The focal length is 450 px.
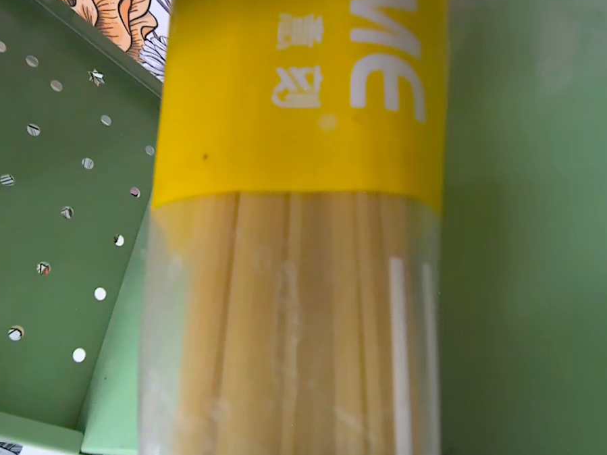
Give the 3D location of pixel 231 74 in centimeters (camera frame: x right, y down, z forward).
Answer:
(-1.4, -2.8, 8.9)

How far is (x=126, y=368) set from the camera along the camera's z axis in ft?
0.650

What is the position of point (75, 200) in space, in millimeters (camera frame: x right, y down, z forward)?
(-120, -13, 231)

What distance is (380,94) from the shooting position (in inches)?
3.35

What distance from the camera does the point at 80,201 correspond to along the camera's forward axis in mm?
233

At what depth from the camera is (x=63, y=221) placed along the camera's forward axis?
224mm

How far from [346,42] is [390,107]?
0.050 ft

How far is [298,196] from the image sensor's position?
0.253ft

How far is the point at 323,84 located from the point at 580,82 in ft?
0.230

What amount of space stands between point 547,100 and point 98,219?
8.35 inches

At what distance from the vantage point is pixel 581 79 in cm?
11.4

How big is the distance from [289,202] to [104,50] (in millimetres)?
242

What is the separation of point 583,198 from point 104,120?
240 millimetres

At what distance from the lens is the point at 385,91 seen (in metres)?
0.086

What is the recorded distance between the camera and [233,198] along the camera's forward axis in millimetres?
78

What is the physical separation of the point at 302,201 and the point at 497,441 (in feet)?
0.195

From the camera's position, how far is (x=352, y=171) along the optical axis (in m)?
0.079

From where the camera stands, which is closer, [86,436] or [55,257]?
[86,436]

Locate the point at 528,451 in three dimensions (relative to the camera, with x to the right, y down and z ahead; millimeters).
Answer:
(42, 39, 88)
